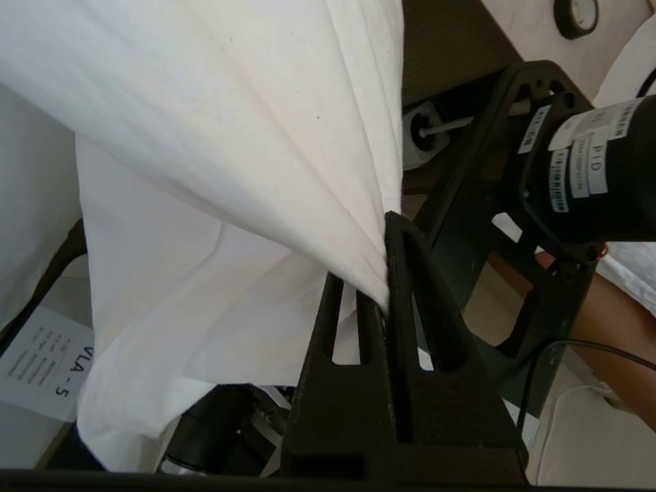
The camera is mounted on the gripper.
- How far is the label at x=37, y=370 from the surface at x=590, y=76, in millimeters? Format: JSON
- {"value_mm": 767}
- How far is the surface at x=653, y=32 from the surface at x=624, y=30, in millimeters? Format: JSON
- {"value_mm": 48}
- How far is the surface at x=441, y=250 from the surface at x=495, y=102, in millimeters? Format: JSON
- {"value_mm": 118}
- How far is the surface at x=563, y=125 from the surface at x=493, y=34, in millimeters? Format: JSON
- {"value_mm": 235}
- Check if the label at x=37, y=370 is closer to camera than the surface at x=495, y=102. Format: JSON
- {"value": false}
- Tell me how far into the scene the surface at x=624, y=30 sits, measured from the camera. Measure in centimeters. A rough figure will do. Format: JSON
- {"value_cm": 57}
